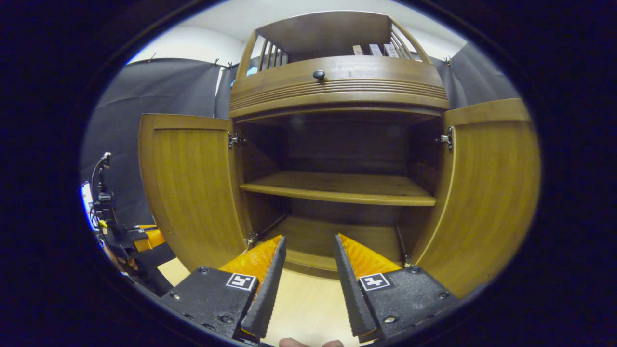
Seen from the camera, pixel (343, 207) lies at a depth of 25.3 inches.
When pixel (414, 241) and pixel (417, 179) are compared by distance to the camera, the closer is pixel (414, 241).
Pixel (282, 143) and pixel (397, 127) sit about 18.6 inches from each other.
